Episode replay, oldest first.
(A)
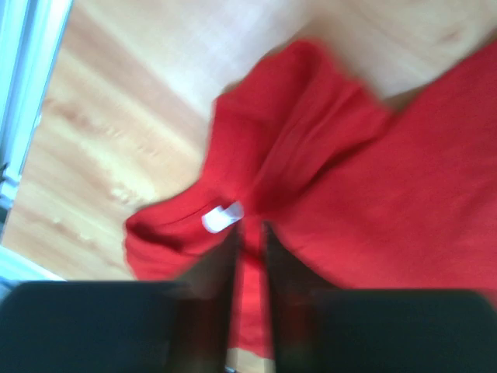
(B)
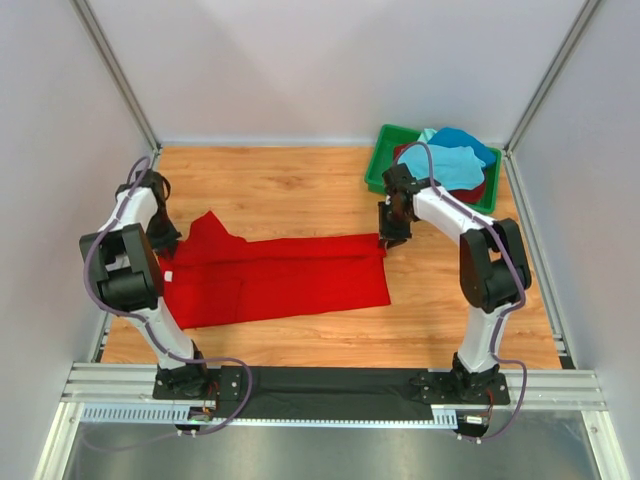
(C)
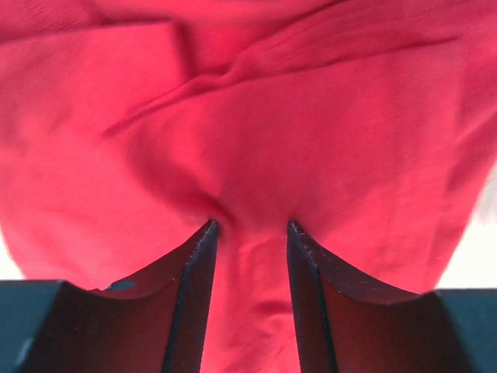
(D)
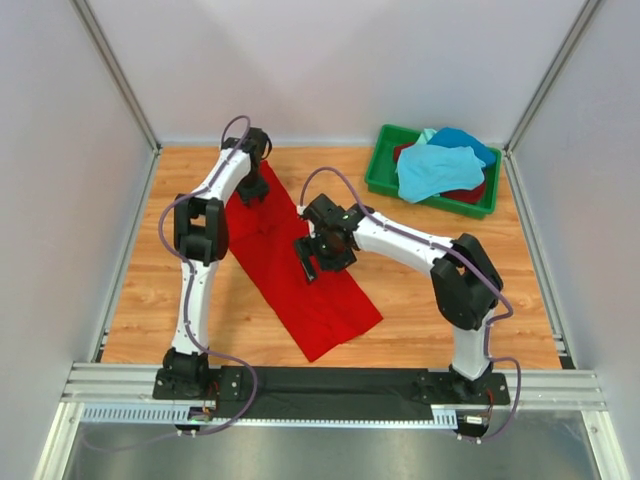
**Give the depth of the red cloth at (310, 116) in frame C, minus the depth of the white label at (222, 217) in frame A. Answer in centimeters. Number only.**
-7.0

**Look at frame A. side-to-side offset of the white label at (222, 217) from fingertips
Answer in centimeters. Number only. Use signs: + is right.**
-1.9

